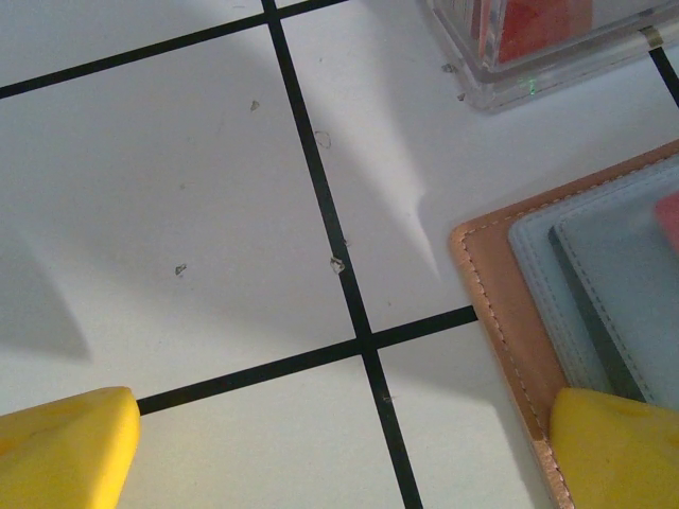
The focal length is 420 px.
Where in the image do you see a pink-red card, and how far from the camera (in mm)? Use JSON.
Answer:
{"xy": [668, 217], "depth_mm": 96}

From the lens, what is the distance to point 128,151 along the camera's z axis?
119 millimetres

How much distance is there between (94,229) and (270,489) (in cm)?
8.2

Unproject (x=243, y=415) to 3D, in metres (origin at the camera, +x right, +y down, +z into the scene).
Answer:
(-0.023, 0.038, 0.101)

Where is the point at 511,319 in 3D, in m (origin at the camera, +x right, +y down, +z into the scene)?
(0.042, 0.015, 0.100)

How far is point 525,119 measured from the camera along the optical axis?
4.46 inches

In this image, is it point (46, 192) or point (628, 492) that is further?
point (46, 192)

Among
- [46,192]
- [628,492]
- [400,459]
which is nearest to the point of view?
[628,492]

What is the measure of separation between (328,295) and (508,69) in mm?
75

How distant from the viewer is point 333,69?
120 millimetres

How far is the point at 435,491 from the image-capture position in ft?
0.31

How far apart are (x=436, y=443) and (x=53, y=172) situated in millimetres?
126

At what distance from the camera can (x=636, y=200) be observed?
0.10 meters

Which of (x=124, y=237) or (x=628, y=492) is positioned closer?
(x=628, y=492)

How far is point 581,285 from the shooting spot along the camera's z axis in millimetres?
96

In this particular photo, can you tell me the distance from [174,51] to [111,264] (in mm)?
66

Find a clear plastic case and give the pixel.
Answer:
(509, 80)

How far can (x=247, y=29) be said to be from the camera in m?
0.12

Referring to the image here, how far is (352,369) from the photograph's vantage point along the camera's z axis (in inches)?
4.02
